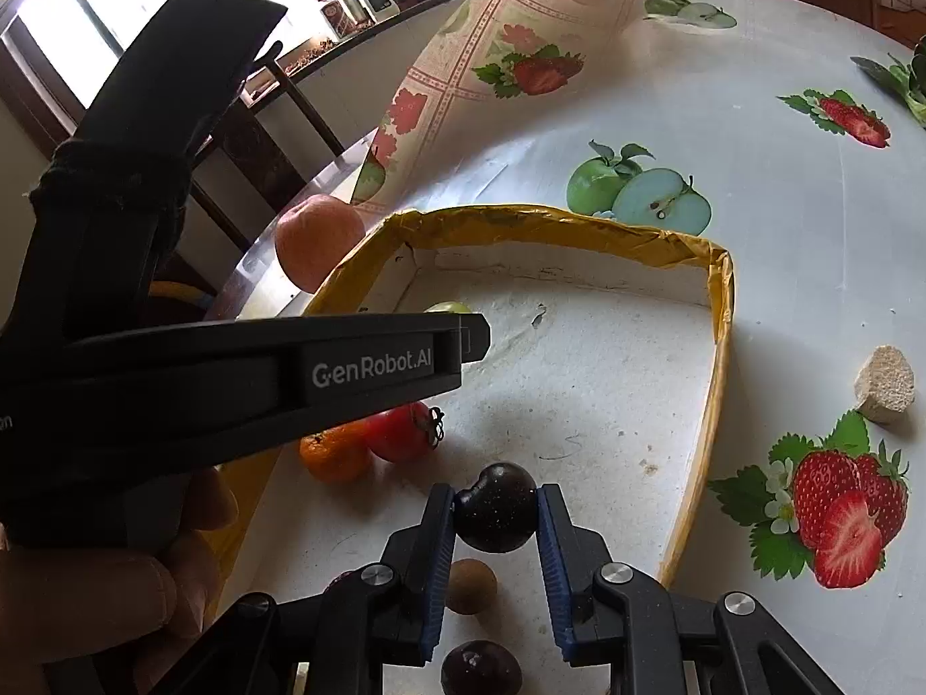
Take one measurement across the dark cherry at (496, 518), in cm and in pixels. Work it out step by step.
Actual size ~ 2.7 cm
Edge pixels: (496, 463), (496, 553)
Size in the image = 553 - 463 = 90 px
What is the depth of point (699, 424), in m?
0.15
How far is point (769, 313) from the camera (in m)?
0.16
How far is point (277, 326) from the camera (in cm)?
5.3
